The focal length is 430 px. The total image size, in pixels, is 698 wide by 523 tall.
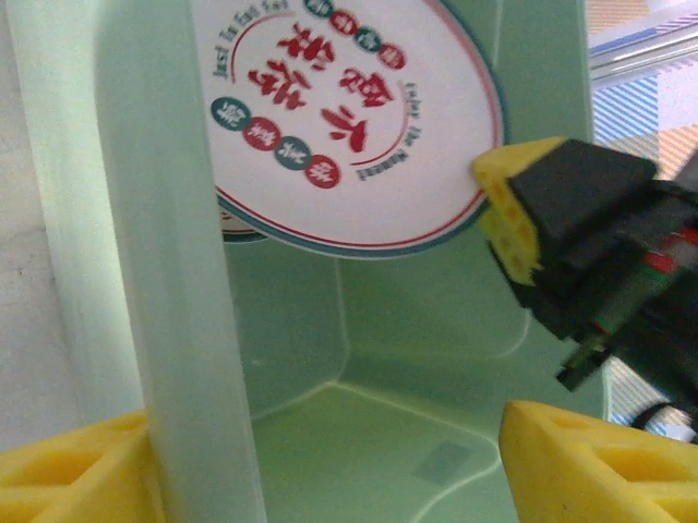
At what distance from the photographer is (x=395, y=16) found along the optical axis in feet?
0.708

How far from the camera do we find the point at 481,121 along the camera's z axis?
0.711 ft

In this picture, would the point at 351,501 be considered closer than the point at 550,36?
Yes

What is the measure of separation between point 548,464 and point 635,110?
78.7 cm

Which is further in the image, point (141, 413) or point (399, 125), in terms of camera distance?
point (399, 125)

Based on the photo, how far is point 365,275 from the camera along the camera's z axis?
341mm

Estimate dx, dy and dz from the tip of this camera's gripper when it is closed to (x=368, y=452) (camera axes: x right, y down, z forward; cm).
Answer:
(1.4, 7.7, 15.9)

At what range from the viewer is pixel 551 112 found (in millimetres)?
243

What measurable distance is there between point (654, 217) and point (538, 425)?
0.296 feet

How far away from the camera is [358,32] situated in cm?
20.6

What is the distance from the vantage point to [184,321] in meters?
0.070

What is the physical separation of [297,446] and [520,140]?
0.231 metres

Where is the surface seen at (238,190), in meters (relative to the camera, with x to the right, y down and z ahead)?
(-0.039, -0.027, 0.161)

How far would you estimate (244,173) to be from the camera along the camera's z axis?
16.4 cm

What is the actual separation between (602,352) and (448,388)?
5.72 inches

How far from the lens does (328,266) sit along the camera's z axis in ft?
1.156

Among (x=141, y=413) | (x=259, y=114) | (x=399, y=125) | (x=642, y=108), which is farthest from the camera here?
(x=642, y=108)

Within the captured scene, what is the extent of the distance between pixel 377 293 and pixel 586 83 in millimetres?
192

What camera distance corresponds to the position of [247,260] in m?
0.296

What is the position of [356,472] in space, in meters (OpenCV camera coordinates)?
(0.007, 0.114, 0.233)

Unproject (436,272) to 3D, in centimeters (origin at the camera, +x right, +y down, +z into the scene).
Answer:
(6.6, 0.7, 30.1)

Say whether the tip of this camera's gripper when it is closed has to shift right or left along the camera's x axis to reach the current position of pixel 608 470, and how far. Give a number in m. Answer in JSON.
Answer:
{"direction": "right", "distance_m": 0.038}

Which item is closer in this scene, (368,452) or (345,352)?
(368,452)

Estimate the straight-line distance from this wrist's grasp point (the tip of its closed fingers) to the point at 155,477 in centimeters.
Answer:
3.8

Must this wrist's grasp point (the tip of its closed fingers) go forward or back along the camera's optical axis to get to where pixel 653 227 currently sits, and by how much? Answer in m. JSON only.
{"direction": "forward", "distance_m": 0.034}

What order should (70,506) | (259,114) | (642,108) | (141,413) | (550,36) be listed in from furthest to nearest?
1. (642,108)
2. (550,36)
3. (259,114)
4. (141,413)
5. (70,506)

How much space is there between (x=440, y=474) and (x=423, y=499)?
0.023m
